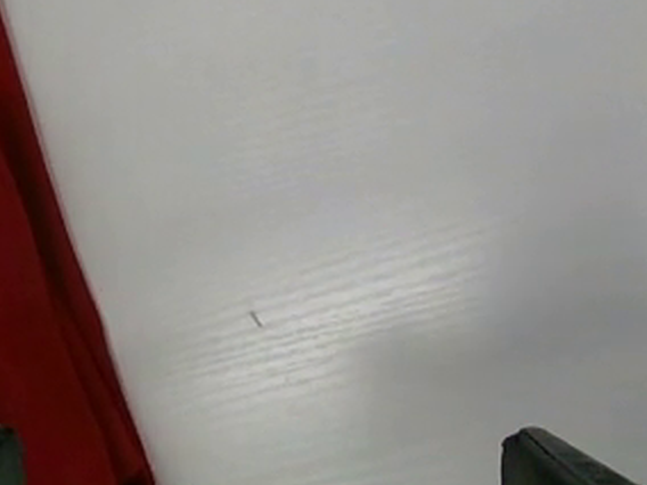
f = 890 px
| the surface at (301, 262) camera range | 33 cm |
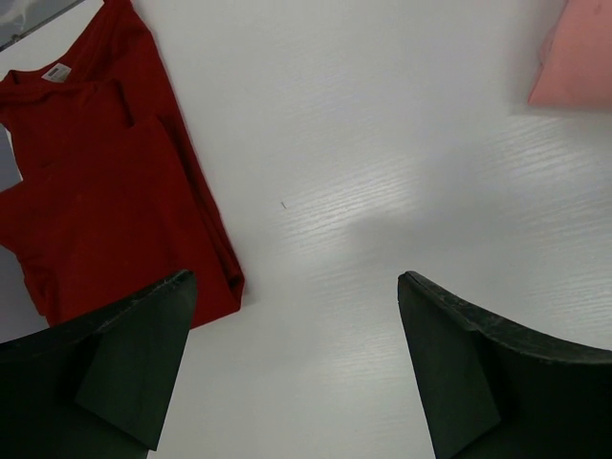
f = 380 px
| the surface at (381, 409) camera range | 31 cm |
